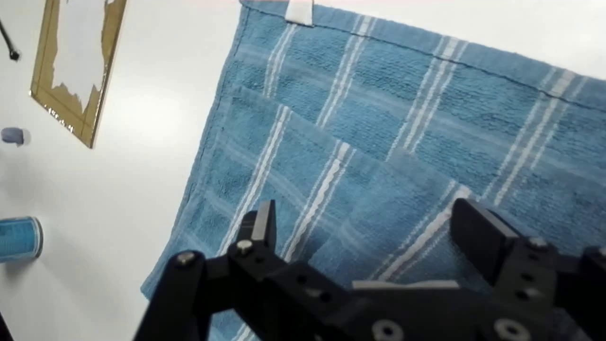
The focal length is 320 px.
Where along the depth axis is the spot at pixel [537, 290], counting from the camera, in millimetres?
84 millimetres.

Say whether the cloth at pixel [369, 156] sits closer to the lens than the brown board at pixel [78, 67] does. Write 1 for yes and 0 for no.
1

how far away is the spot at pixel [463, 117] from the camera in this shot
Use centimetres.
18 centimetres.

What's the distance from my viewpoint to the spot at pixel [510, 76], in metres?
0.17 metres.

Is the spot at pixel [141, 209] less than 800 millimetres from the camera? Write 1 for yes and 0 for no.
1

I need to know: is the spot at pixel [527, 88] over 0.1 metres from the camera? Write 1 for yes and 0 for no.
1

